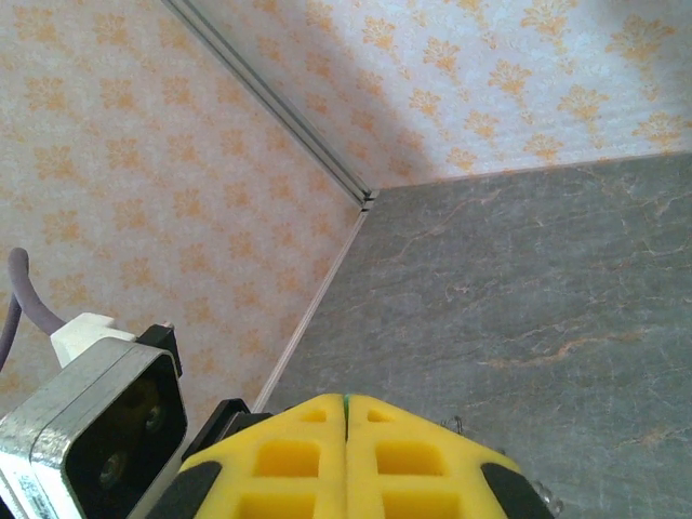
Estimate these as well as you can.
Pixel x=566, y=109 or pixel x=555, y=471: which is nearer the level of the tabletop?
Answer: pixel x=555, y=471
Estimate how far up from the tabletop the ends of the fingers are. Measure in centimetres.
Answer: 39 cm
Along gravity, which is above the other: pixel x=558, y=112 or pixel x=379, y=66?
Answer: pixel x=379, y=66
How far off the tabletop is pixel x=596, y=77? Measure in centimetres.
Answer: 13 cm
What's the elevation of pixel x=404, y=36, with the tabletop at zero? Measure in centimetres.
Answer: 26 cm
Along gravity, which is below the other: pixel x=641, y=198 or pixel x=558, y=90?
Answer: pixel x=641, y=198
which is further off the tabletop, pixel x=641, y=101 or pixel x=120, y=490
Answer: pixel x=120, y=490
